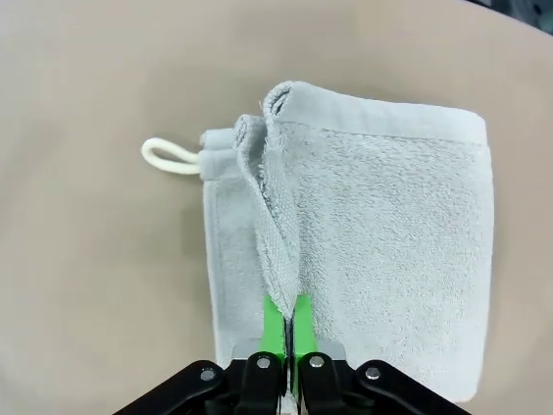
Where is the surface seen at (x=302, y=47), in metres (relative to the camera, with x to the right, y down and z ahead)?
(0.016, -0.099, 0.205)

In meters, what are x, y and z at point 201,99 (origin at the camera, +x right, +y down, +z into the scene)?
(-0.044, -0.064, 0.201)

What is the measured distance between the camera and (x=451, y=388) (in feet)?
0.617

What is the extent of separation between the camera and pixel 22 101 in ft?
0.629

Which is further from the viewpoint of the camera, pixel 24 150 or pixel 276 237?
pixel 24 150

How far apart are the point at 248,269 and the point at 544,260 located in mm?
228

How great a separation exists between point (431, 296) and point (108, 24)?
0.872ft

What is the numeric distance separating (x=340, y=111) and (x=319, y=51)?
52 mm

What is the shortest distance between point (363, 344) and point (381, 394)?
0.325 ft

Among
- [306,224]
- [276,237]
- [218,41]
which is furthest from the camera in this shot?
[218,41]

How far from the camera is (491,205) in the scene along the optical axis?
0.192m

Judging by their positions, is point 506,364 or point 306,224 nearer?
point 306,224

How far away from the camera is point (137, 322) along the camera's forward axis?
201mm

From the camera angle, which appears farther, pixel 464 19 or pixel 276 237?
pixel 464 19

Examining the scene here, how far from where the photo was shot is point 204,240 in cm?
20.3

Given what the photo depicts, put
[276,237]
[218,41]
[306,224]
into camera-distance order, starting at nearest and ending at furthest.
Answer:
[276,237], [306,224], [218,41]

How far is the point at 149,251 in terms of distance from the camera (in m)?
0.201

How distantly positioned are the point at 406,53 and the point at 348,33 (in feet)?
0.134

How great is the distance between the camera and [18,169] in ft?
0.633

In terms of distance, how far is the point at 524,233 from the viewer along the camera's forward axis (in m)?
0.218

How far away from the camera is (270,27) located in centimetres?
20.3

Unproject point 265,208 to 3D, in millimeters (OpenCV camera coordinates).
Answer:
(-5, 0, 145)

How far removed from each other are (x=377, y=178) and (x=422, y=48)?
0.106 m
